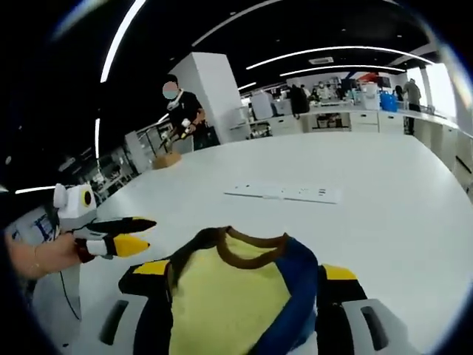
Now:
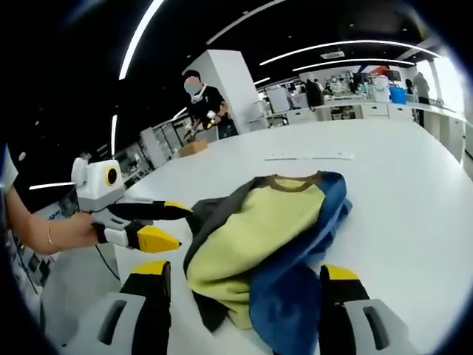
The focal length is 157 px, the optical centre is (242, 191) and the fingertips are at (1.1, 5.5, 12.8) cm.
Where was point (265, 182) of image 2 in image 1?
[216, 237]
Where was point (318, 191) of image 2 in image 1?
[279, 278]
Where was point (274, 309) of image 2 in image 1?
out of view
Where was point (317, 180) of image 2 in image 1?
[279, 251]
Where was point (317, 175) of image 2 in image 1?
[282, 240]
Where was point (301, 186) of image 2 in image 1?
[256, 257]
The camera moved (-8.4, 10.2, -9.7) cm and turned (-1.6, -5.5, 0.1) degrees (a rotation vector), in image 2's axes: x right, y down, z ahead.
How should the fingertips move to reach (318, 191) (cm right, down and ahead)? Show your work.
Same point in image 1: (279, 278)
Lens distortion: too large to triangulate
Depth ≈ 24.9 cm
Right of the camera ≈ 13.1 cm
Down from the camera ≈ 0.0 cm
From the fingertips = (right, down, depth) - fingertips = (13.1, 0.0, 24.9) - (1.1, 5.5, 12.8) = (12.0, -5.5, 12.1) cm
Between the fingers? no
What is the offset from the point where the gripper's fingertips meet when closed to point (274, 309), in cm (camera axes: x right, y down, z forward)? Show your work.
Same point in image 1: out of view, so can't triangulate
Depth ≈ 11.4 cm
Right of the camera ≈ 3.0 cm
Down from the camera ≈ 10.9 cm
From the fingertips = (right, down, depth) - fingertips = (3.0, 10.9, 11.4) - (1.1, 5.5, 12.8) = (1.9, 5.4, -1.4) cm
Between the fingers? no
